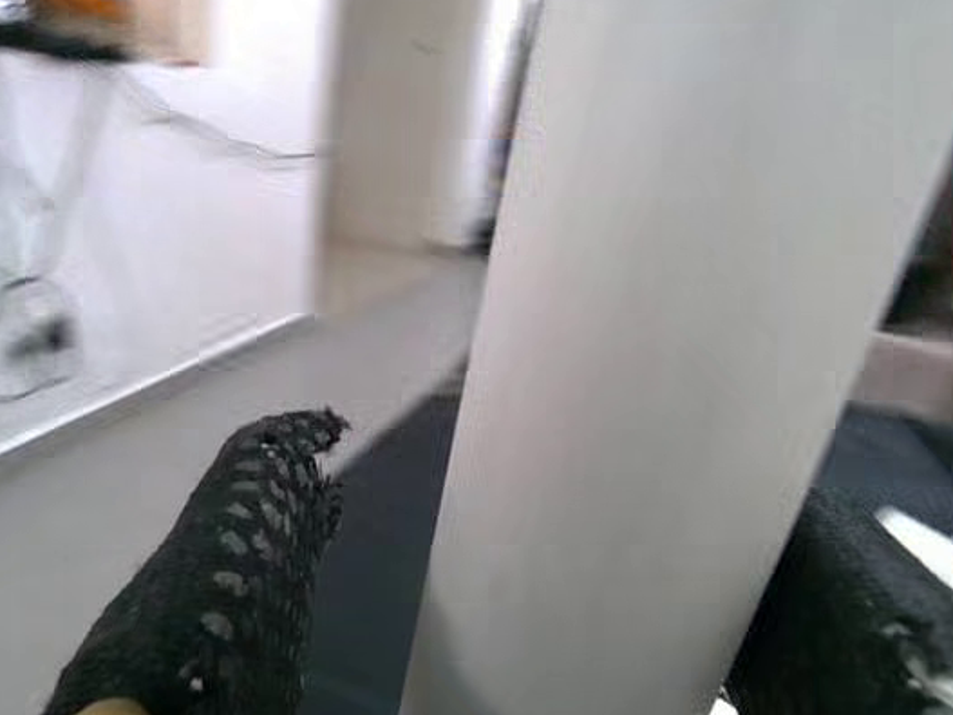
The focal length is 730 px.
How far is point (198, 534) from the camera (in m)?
0.070
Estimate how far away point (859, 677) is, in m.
0.061
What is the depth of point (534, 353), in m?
0.064
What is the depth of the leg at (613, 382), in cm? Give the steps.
Actual size ≈ 3.3 cm
Edge pixels: (470, 354), (832, 427)
Size in the image = √((832 - 470)² + (427 - 354)²) = 369 px
Distance = focal length × actual size / size in the image = 730 × 3.3 / 369 = 6.5 cm
